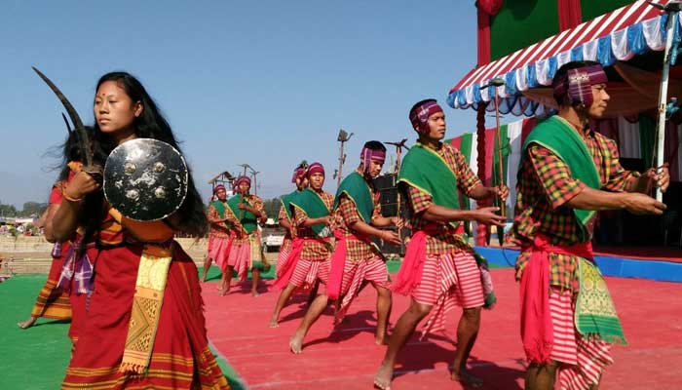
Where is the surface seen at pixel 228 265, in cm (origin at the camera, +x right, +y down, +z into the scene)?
(-186, 117, 985)

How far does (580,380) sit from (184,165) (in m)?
1.97

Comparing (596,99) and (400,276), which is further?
(400,276)

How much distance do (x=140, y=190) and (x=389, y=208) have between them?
1526 centimetres

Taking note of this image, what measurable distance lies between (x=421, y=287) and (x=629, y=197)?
1841 mm

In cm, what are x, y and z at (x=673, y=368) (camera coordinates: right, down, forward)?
(239, 124, 428)

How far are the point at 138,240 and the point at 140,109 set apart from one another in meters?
0.52

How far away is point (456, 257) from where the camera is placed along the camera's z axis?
404cm

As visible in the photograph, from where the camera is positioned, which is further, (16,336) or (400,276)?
(16,336)

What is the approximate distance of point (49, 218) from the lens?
246cm

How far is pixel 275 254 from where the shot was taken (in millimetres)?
21766

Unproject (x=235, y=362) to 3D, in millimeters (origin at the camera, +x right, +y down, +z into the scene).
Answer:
(-861, 1361, 4852)

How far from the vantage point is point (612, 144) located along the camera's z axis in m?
2.93

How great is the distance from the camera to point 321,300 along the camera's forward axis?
5.18m

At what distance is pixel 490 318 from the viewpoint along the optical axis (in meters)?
6.64

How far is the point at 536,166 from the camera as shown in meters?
2.63

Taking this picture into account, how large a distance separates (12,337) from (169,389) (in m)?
4.75

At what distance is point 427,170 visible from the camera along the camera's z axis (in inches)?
158

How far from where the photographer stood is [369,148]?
17.3 ft

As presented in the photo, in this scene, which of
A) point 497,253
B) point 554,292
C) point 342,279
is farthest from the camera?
point 497,253

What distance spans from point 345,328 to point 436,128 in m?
3.09

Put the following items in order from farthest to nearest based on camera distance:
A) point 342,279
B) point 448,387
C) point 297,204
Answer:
point 297,204, point 342,279, point 448,387

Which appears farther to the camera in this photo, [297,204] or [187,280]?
[297,204]
